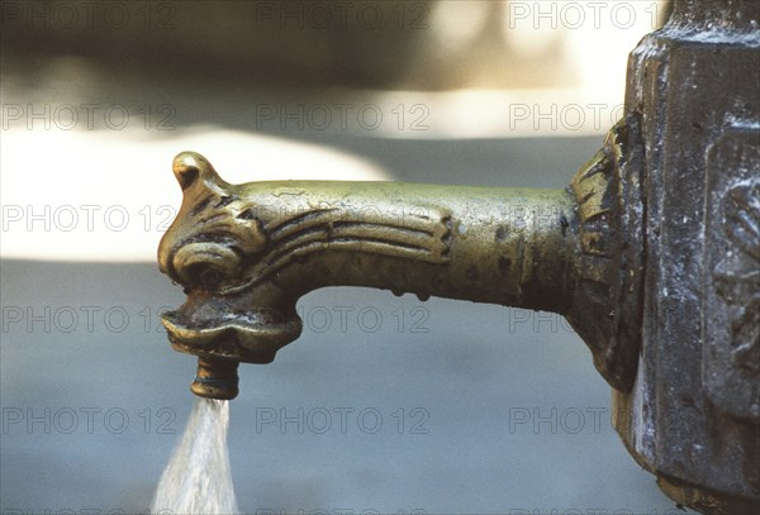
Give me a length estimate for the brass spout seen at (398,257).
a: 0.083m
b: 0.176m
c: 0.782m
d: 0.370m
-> b
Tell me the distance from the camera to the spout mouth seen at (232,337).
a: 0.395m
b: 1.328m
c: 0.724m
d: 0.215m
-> c
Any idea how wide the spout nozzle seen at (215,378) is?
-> 0.017m.
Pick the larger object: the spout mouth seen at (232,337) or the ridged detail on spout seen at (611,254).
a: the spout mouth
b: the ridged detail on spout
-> b
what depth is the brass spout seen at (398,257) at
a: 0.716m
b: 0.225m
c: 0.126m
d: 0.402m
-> a
